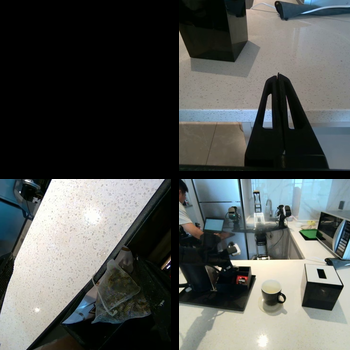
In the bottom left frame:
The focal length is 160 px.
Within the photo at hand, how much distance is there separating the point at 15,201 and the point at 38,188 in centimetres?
64.4

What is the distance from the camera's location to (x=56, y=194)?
31.0 centimetres

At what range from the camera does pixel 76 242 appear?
27.7 cm

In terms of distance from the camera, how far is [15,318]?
347mm

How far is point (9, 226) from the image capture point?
5.241ft

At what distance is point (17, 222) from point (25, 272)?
4.897 feet

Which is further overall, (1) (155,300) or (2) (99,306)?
(2) (99,306)

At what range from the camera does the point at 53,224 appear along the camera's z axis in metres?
0.31

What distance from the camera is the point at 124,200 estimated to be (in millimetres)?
241

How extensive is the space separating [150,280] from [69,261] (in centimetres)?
18.8

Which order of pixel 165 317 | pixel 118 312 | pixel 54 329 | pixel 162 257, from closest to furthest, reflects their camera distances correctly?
pixel 165 317 < pixel 118 312 < pixel 162 257 < pixel 54 329

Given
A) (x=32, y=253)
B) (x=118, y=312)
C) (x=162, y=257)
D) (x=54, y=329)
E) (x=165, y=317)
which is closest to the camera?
(x=165, y=317)

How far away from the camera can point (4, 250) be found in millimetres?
1710

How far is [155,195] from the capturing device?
0.432 ft

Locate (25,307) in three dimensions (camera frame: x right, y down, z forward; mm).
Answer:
(-126, 92, 330)

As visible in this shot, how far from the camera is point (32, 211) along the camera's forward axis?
1305 mm

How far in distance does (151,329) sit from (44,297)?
189 millimetres

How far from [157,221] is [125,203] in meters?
0.11

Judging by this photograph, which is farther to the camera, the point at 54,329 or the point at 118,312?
the point at 54,329

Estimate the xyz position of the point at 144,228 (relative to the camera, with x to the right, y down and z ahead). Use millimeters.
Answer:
(47, -29, 139)

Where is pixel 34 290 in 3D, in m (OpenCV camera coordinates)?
(-0.103, 0.052, 0.321)

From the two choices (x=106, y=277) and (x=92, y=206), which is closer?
(x=106, y=277)

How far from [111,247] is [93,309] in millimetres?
110
